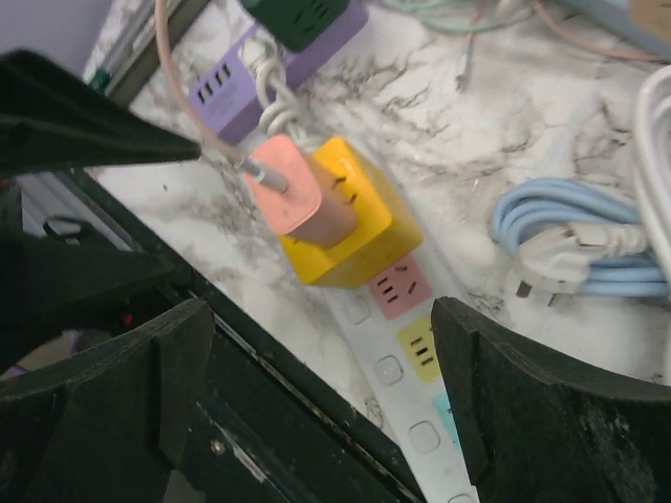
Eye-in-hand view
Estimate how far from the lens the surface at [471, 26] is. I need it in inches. 10.8 inches
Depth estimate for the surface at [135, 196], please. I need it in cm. 42.3 centimetres
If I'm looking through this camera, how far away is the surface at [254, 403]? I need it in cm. 33.2 centimetres
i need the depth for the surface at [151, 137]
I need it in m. 0.183 metres
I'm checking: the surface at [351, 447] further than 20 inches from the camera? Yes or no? No
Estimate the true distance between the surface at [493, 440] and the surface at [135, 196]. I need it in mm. 423 millimetres
